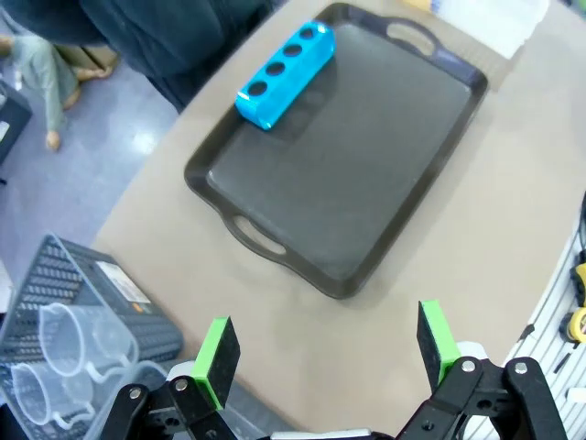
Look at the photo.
### Give the 3D distance separating the worktop at x=513, y=183 and the surface at x=19, y=274. In cm, please. Number only.
243.7

### Give the 3D distance separating the surface at x=471, y=244 and the surface at x=154, y=226. In cm, please. Number only.
44.6

### Give the 3D distance separating the surface at x=321, y=69 and the surface at x=187, y=115. In cm, please. Number only.
22.4

### Give the 3D distance separating the surface at x=47, y=204 and the surface at x=242, y=229. In cm, please. Number only.
190.8

### Give me the range from the camera to the worktop at x=513, y=183. In cm, please. Number only.
39.3

### Depth reading at the surface at x=187, y=115 (cm)? Number only.
49.5

